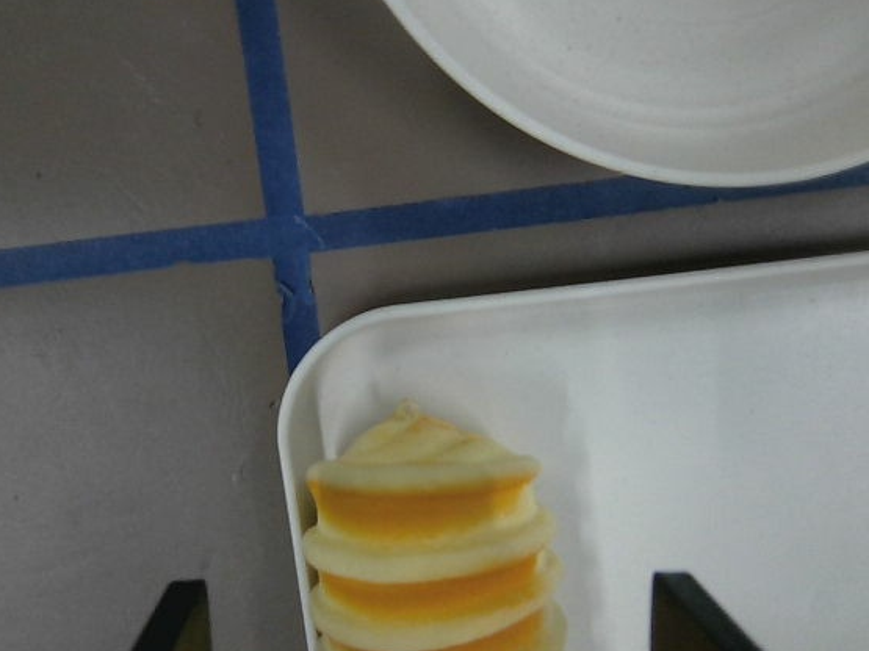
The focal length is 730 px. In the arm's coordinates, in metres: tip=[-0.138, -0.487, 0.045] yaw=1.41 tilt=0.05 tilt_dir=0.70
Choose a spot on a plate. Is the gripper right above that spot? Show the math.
Plate: at (714, 71)
Spot straight below the gripper: (420, 573)
Error right in the picture ≈ 0.079 m
Error up in the picture ≈ 0.117 m
Picture right, in the arm's axes = (cos(yaw), sin(yaw)) = (cos(1.41), sin(1.41)) = (0.160, 0.987)
Picture up, in the arm's axes = (-sin(yaw), cos(yaw)) = (-0.987, 0.160)
Move = error right * picture right + error up * picture up = 0.079 * (0.160, 0.987) + 0.117 * (-0.987, 0.160) = (-0.103, 0.097) m
Target = tip + move = (-0.138, -0.487) + (-0.103, 0.097) = (-0.241, -0.390) m
Distance to move = sqrt((-0.103)^2 + 0.097^2) = 0.141 m
Lined up (within 0.02 m)? 0.141 >= 0.02, so no
